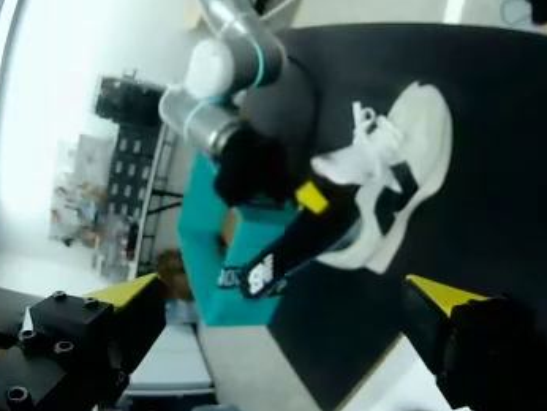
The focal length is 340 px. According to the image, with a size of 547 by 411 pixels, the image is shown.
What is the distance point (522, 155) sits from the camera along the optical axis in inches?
12.19

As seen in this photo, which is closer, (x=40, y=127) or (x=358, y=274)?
(x=358, y=274)

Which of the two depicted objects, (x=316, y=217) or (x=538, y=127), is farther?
(x=316, y=217)

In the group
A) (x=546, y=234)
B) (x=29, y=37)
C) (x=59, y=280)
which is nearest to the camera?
(x=546, y=234)

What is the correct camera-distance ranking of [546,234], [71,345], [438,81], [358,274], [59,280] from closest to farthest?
[71,345] → [546,234] → [438,81] → [358,274] → [59,280]

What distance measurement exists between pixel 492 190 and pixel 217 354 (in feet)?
10.08

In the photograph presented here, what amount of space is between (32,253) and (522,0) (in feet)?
15.03

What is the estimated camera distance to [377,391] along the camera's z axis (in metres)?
0.40

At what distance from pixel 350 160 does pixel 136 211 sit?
2966 millimetres

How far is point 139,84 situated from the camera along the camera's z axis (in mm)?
2529

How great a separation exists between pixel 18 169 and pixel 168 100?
322.0cm

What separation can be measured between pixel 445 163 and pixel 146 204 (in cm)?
292.7

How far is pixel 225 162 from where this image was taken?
503mm

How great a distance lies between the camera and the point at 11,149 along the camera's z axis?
2.58 metres

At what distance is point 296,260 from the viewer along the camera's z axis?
0.43 metres

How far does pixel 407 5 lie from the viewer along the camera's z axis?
145.5 cm

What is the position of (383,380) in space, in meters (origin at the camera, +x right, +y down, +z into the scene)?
(0.140, 0.238, 0.385)

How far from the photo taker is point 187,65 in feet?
9.59

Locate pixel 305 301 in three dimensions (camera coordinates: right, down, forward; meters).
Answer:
(0.063, 0.194, 0.652)

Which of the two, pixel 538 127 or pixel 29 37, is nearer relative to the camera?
pixel 538 127

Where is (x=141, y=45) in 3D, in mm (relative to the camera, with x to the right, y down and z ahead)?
(-1246, -1440, 2657)

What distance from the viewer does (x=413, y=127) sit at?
39.8 centimetres

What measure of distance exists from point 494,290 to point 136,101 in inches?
111.55
